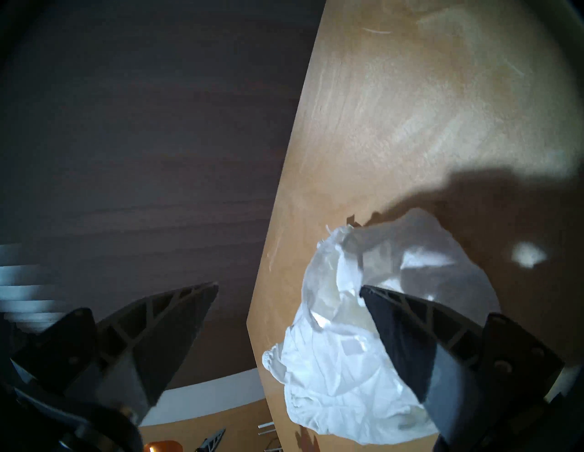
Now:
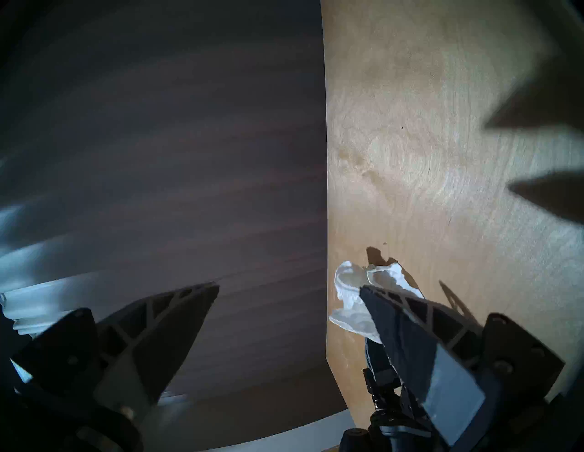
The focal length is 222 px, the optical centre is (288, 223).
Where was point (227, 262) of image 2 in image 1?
[141, 189]
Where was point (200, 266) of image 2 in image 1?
[104, 189]
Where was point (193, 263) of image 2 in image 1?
[95, 183]
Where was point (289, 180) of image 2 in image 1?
[243, 94]
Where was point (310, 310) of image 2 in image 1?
[240, 262]
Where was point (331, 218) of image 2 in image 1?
[297, 139]
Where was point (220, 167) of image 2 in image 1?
[149, 50]
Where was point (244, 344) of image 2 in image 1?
[159, 288]
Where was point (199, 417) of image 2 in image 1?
hidden
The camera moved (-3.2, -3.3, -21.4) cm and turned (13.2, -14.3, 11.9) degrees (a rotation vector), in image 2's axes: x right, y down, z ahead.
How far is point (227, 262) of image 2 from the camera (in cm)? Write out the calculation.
Same point in image 1: (141, 189)
Lens distortion: too large to triangulate
Depth by eye ~ 112.1 cm
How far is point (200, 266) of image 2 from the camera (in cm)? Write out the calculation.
Same point in image 1: (104, 189)
Lens distortion: too large to triangulate
Depth by eye ~ 108.8 cm
